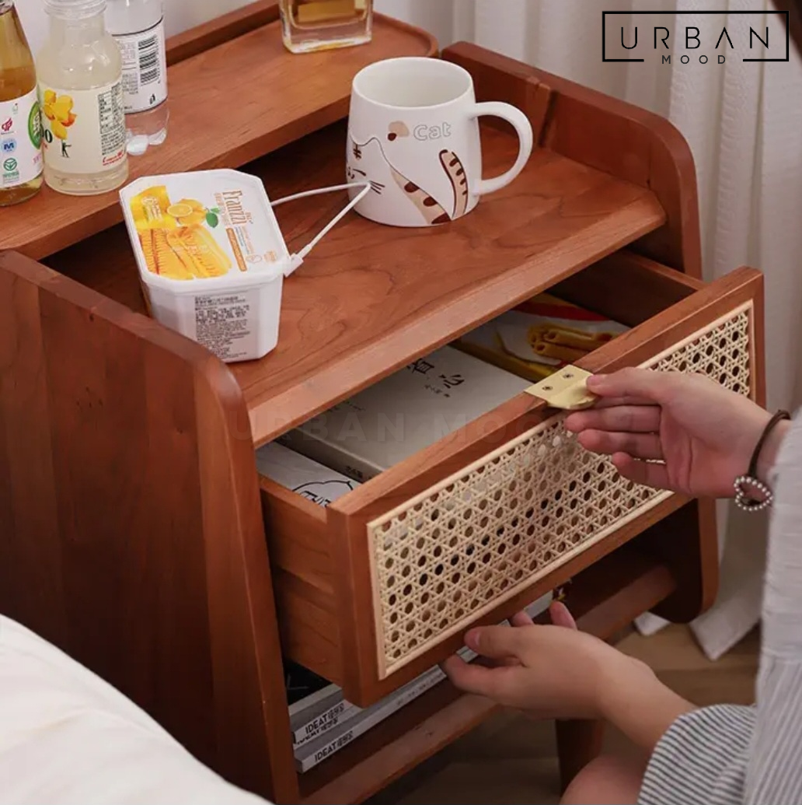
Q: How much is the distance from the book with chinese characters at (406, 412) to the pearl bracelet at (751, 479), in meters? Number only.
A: 0.25
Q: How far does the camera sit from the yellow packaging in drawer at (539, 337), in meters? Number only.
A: 1.59
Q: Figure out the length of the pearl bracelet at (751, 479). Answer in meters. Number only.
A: 0.07
